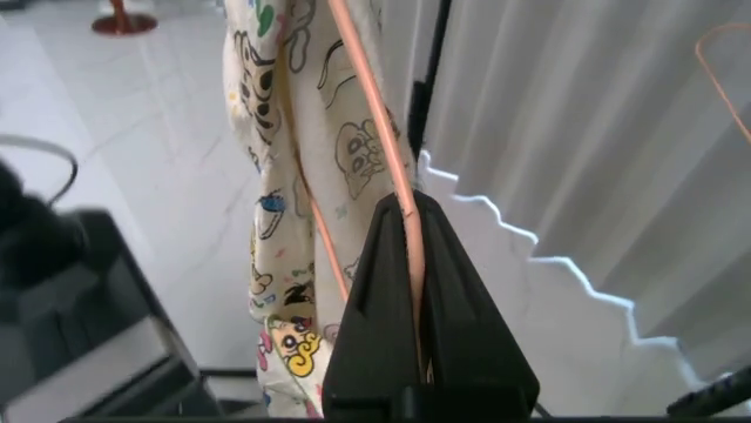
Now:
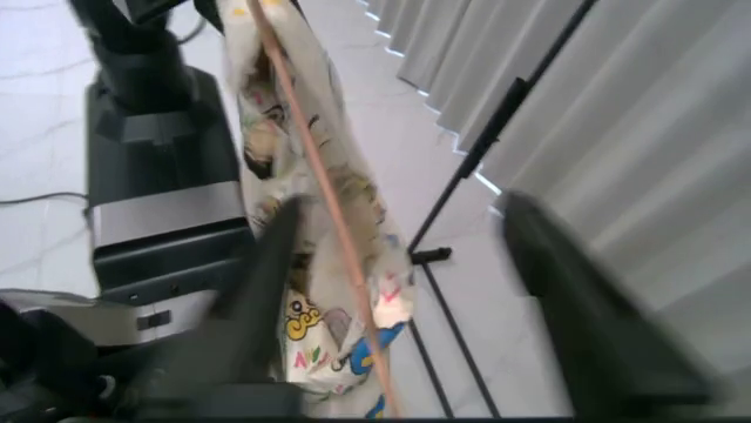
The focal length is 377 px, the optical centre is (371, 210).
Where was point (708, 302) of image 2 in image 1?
[675, 208]
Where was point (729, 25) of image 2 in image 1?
out of view
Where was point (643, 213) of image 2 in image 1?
[587, 147]
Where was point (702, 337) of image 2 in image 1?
[683, 241]
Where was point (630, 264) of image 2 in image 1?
[595, 198]
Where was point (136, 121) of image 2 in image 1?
[32, 296]
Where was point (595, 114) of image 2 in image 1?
[508, 72]
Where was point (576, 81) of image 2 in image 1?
[480, 48]
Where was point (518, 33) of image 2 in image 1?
[410, 22]
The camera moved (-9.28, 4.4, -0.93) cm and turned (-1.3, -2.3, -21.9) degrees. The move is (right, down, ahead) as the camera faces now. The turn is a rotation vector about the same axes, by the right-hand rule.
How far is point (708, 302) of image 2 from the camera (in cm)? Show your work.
Same point in image 1: (675, 208)
Lens distortion: too large to triangulate
Estimated depth ≈ 102.3 cm
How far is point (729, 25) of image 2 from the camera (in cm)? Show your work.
Same point in image 1: out of view, so can't triangulate
Estimated depth ≈ 93.0 cm
